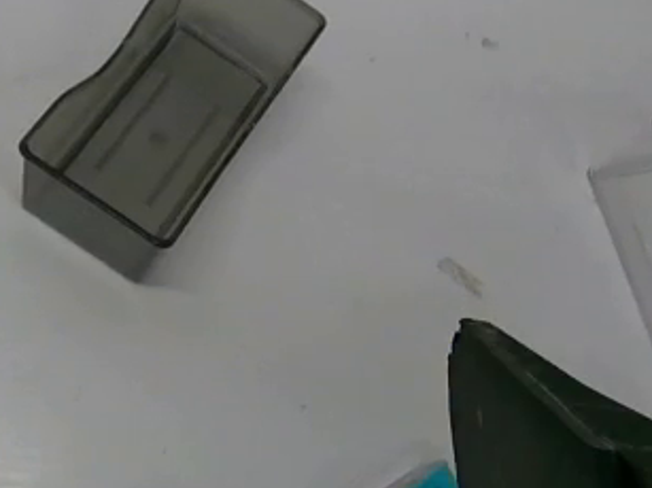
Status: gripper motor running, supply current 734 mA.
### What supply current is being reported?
The reported supply current is 734 mA.

### Depth-wise, the spot at pixel (x=502, y=406) or the grey tub near (x=170, y=113): which comes first? Reply in plain English.
It's the spot at pixel (x=502, y=406).

### Find the difference in distance from the camera, the spot at pixel (x=311, y=68) versus the spot at pixel (x=185, y=368). Reply in plain English.
0.093 metres more distance.

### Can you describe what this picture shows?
A translucent grey plastic container sits on a scuffed white surface, with a dark pointed gripper part at the lower right, a bit of something turquoise at the bottom and the edge of a clear object at the right.

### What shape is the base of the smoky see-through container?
Roughly rectangular

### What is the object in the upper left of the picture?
A translucent grey plastic tray

### Distance of the spot at pixel (x=77, y=262) from camera < 0.8 metres? (yes/no)
Yes

